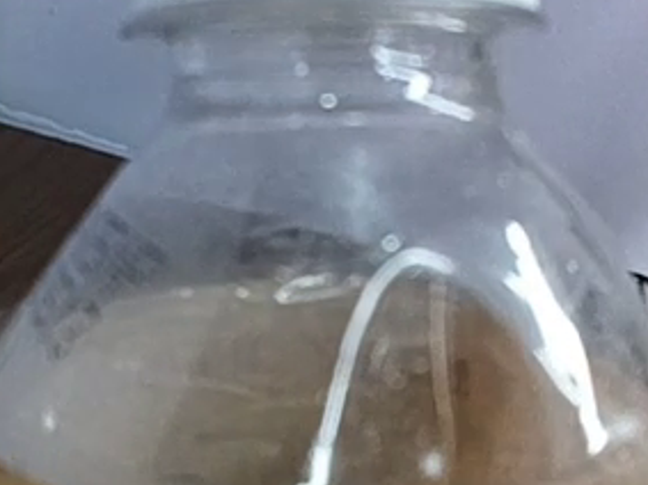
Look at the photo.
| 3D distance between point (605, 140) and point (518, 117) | 3.4 inches |
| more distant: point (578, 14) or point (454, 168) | point (578, 14) |
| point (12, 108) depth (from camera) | 32.3 inches |
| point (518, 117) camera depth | 27.9 inches |
